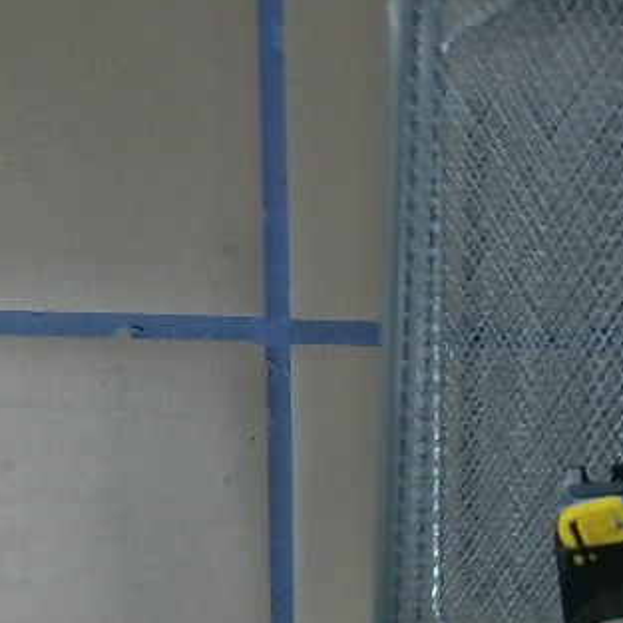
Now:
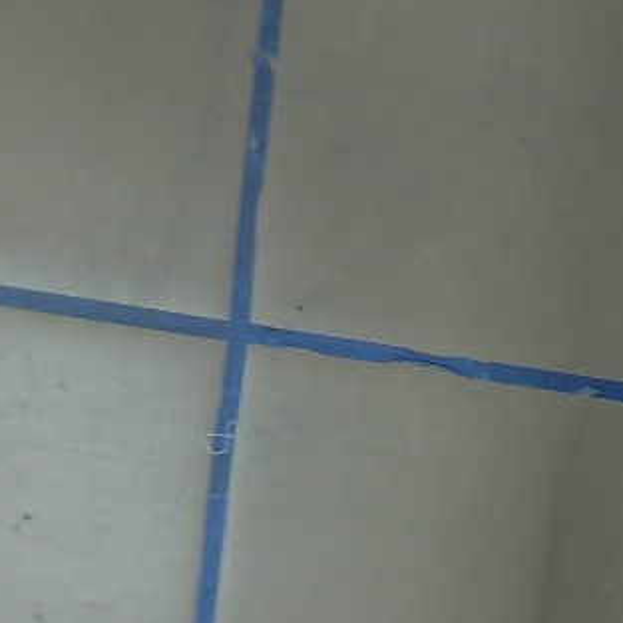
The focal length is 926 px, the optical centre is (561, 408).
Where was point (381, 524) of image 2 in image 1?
out of view
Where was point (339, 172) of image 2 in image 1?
out of view
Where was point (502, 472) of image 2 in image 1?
[38, 445]
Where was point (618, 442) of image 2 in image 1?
[177, 390]
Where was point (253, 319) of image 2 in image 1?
out of view
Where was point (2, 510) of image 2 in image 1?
out of view
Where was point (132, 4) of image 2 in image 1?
out of view
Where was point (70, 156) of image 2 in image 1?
out of view
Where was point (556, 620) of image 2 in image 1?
[146, 615]
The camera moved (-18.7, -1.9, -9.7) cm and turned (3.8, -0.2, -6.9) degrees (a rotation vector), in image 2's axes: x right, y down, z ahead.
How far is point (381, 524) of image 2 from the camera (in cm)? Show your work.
Same point in image 1: out of view, so can't triangulate
Estimated depth ≈ 48.1 cm
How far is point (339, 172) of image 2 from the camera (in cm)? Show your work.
Same point in image 1: out of view, so can't triangulate
Estimated depth ≈ 45.7 cm
